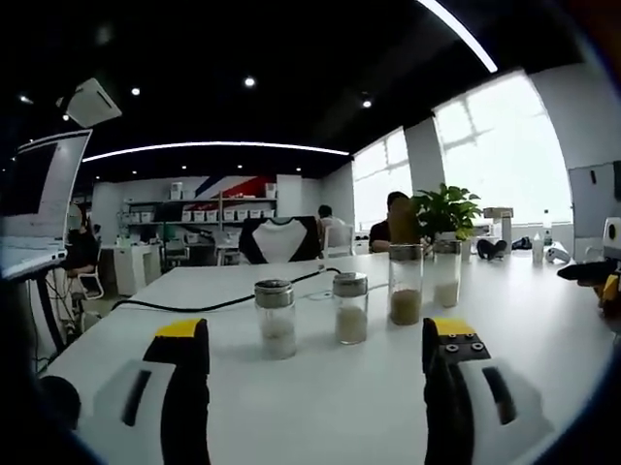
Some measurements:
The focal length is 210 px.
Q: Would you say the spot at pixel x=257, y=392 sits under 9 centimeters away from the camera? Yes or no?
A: no
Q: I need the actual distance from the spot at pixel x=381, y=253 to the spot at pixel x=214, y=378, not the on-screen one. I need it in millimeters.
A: around 1266 millimeters
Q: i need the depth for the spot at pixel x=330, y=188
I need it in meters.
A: around 5.327 meters
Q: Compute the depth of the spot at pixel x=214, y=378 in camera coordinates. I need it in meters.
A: around 0.147 meters
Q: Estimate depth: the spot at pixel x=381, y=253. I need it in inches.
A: around 51.1 inches
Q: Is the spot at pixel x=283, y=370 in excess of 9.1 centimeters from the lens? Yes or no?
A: yes
